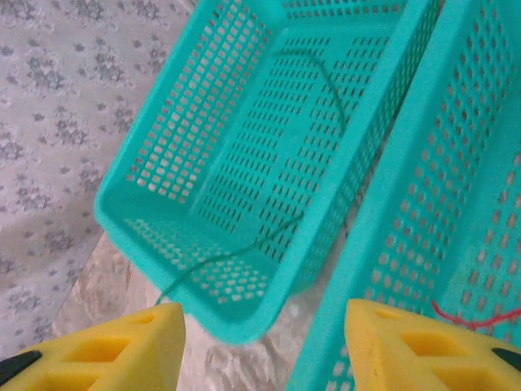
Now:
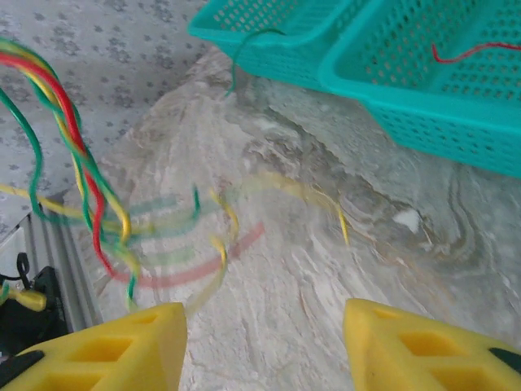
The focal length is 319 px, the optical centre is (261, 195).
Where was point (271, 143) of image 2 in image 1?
[237, 360]
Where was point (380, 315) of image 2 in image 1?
on the gripper
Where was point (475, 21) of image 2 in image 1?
[477, 190]
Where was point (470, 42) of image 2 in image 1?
[477, 232]
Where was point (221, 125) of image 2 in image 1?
hidden
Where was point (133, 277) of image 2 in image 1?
out of view
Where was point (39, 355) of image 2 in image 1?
on the gripper
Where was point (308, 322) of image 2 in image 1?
out of view
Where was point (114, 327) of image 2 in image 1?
on the gripper
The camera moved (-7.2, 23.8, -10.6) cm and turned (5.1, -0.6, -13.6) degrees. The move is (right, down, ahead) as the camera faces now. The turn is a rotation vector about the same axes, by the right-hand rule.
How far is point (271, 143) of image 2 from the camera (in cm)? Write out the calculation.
Same point in image 1: (237, 360)
Lens distortion: small
With the camera's turn undone = (237, 360) rotated by (-5.1, 0.6, 13.6) degrees = (196, 387)
Shift in y = 387 - 143 = 244 px
Pixels from centre = 387 - 195 = 192 px
Depth = (focal length * move down - pixels from centre * move ahead) / shift = (319 * 23.8 - 192 * (-10.6)) / 244 = (7592.2 - (-2035.2)) / 244 = 9627.4 / 244 = 39.5 cm
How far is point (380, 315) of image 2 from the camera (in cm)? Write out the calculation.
Same point in image 1: it moves with the camera, so can't triangulate
Estimated depth ~ 8.0 cm
